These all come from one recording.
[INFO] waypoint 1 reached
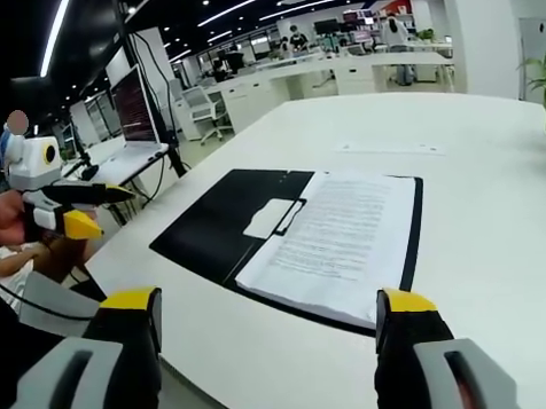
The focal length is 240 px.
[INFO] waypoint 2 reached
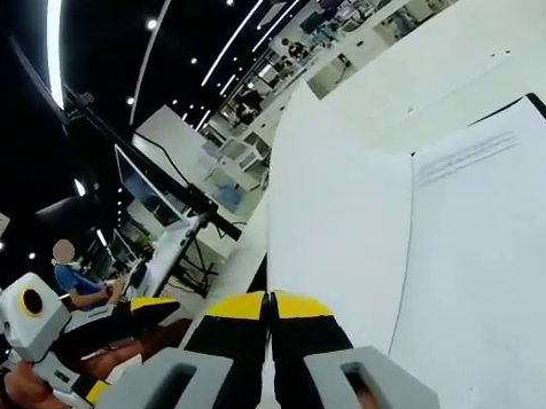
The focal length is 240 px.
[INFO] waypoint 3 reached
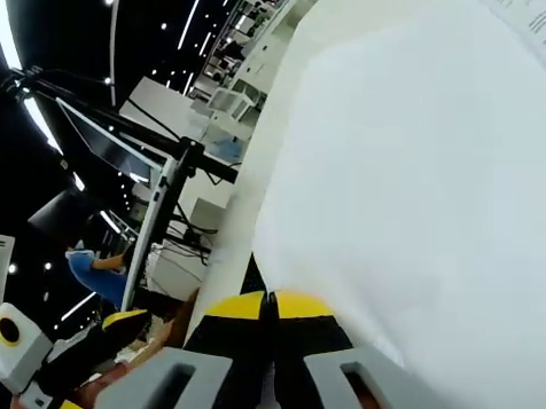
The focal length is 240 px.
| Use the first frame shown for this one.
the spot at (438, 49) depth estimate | 3.36m |
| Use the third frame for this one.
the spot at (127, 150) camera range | 0.32m |
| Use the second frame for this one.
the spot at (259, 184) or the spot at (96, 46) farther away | The spot at (259, 184) |
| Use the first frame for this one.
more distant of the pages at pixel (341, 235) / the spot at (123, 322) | The pages at pixel (341, 235) |
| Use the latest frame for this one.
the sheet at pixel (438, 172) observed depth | 0.10m |
